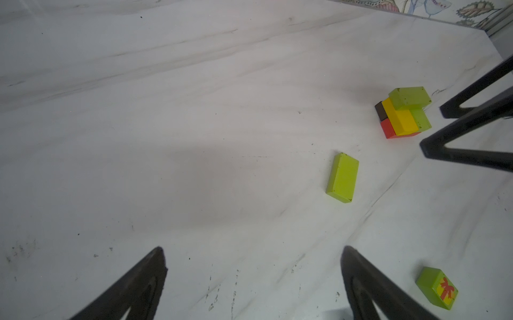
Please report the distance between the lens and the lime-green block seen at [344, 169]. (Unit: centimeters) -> 25.2 cm
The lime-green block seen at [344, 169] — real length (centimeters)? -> 6.2 cm
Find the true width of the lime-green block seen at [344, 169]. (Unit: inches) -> 1.4 in
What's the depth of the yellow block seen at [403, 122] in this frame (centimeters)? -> 28.3 cm
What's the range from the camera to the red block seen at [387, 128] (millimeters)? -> 302 mm
